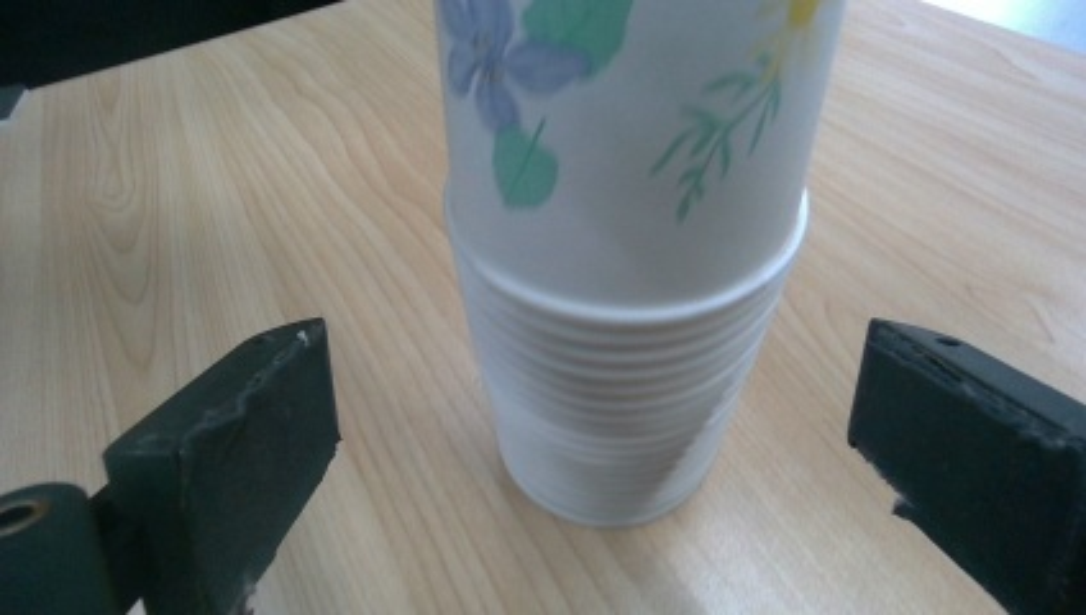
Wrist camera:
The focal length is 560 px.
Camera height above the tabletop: 17.0 cm.
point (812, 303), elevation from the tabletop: 0.0 cm.
